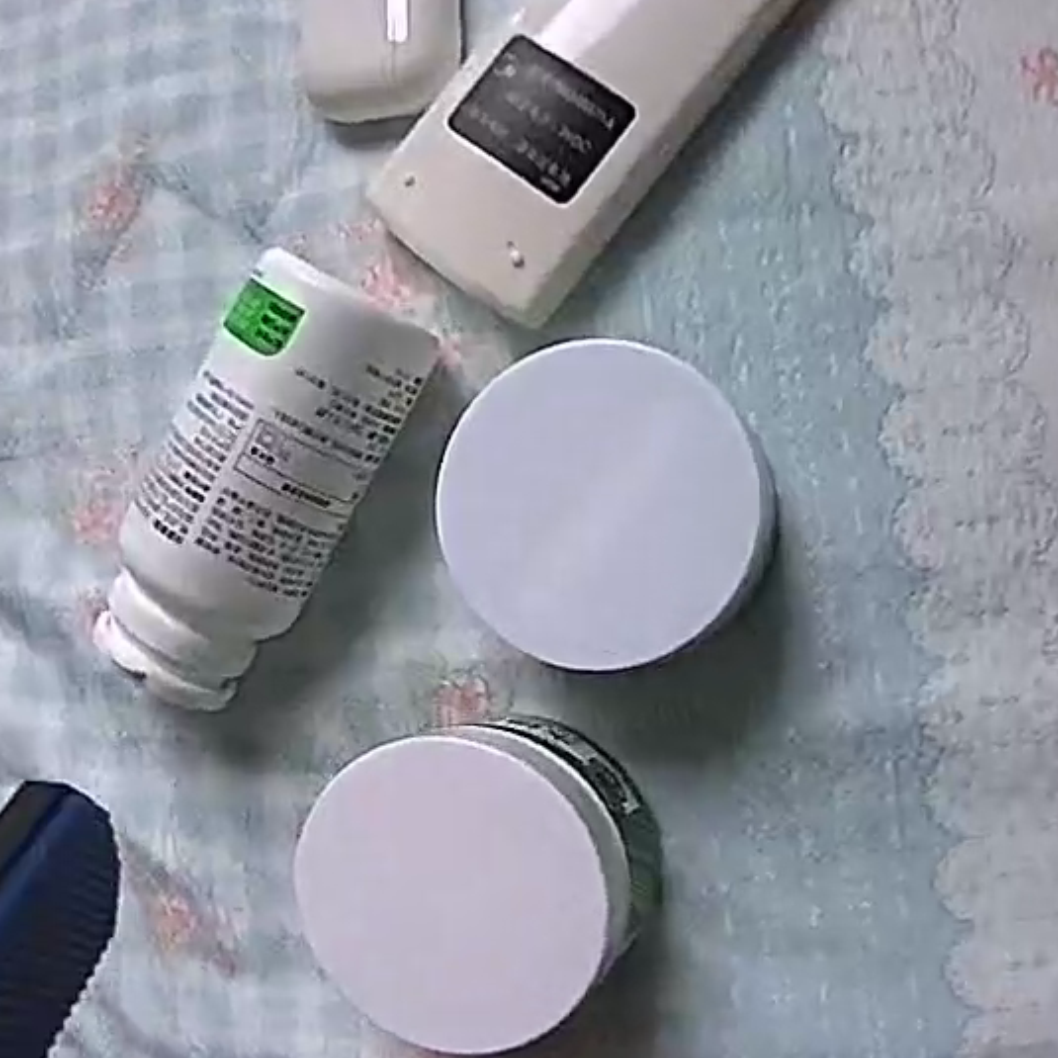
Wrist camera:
Input: In standard image coordinates, where y grows downward, which of the remote or the bottle at [267, 469] has the smaller y value?
[A] the bottle [B] the remote
Output: [B]
Input: Calling sorted(objects, key=lambda o: o.y) on pixel coordinates with y pointing down, which is first, the remote or the bottle at [267, 469]?
[A] the remote [B] the bottle
Output: [A]
Input: If the remote got shoved away from the bottle at [267, 469], would it move to the right from the camera's view?
[A] no [B] yes
Output: [B]
Input: If the arm was aimed at the bottle at [267, 469] but stopped at the remote, on which side of its target did it miss, left or right?
[A] right [B] left
Output: [A]
